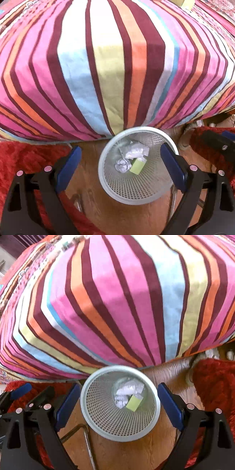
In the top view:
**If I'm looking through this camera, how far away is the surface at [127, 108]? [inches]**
7.5 in.

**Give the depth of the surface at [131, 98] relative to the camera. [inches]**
6.5 in.

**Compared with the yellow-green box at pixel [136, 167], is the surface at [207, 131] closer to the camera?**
Yep.

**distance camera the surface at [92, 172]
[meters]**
0.495 m.

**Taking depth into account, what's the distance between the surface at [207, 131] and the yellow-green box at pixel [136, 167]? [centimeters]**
34.1 cm.

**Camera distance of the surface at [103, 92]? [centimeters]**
14.2 cm.

